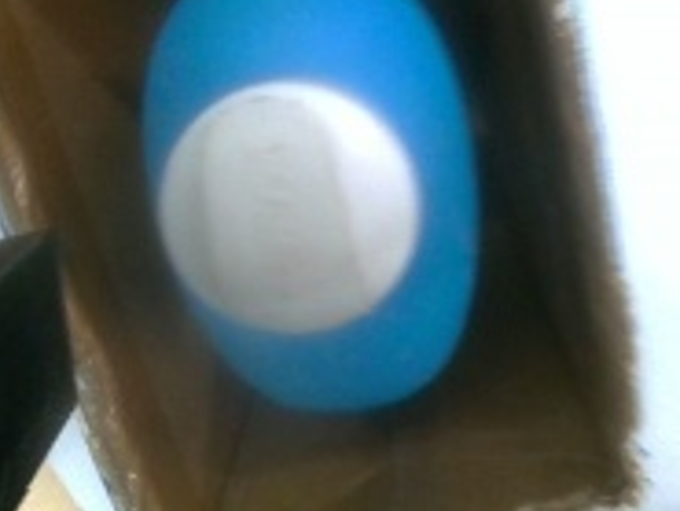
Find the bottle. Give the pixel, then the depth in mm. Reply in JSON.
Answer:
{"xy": [310, 200], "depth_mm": 98}

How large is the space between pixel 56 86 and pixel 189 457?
8.5 cm

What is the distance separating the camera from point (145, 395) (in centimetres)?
16.5

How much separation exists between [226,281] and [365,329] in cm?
3.4

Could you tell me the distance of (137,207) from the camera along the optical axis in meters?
0.187

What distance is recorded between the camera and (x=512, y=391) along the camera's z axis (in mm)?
183

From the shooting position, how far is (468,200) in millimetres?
131

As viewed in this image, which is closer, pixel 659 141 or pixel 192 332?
pixel 192 332

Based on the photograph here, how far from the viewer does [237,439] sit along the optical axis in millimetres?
207

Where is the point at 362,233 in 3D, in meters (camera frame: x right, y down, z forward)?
(0.003, -0.003, 0.099)

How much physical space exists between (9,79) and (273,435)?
10.9 cm

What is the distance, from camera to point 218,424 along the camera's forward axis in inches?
7.81

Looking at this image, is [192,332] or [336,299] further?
[192,332]

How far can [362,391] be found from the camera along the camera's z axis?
0.464ft

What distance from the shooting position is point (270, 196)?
0.098m

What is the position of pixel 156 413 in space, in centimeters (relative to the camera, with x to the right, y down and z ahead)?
(-3.9, 3.3, 16.8)

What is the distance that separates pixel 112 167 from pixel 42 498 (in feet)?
0.796

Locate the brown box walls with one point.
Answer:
(549, 226)
